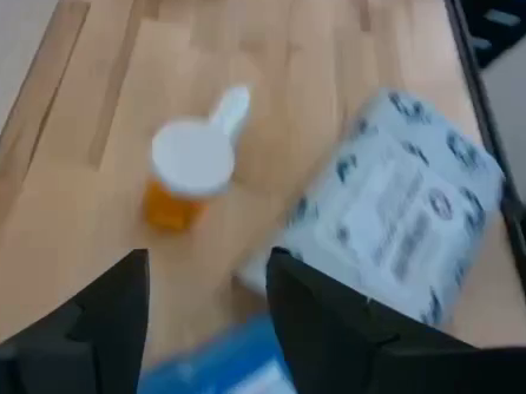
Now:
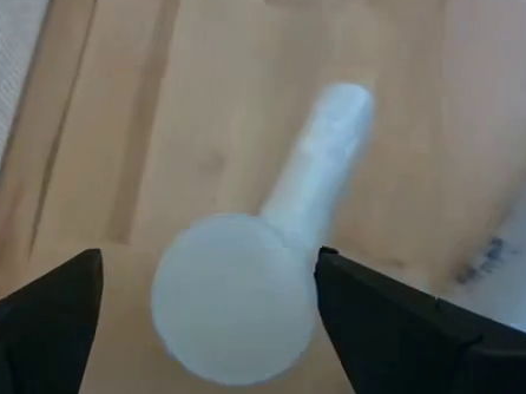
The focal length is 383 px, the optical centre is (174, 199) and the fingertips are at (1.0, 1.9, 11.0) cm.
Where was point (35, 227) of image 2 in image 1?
[32, 154]
